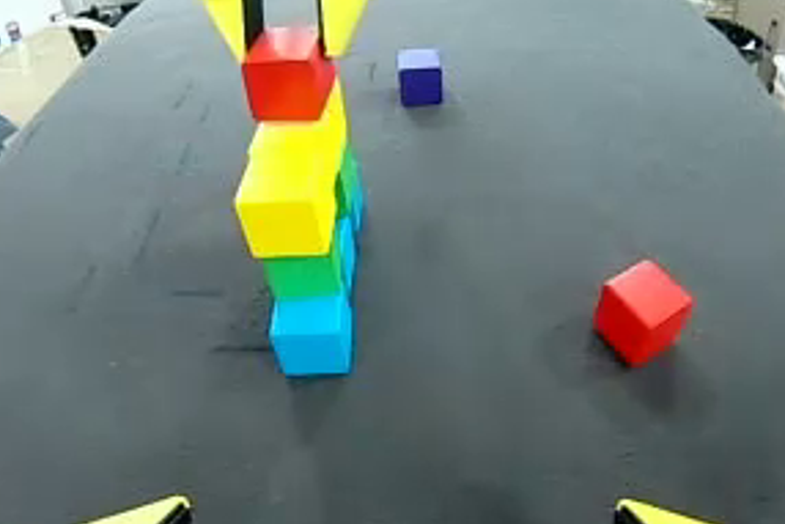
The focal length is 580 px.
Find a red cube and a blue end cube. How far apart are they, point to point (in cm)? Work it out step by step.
Red cube: at (643, 305), depth ≈ 23.2 cm
Blue end cube: at (308, 327), depth ≈ 23.7 cm
Difference across the image ≈ 14.2 cm
Depth difference = 23.7 − 23.2 = 0.5 cm
Distance = √(difference across the image² + depth difference²) = √(14.2² + 0.5²) = 14.2 cm
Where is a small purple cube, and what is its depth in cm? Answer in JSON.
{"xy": [418, 64], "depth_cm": 38.0}
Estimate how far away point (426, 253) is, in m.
0.30
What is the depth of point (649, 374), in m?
0.24
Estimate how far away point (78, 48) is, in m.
1.06
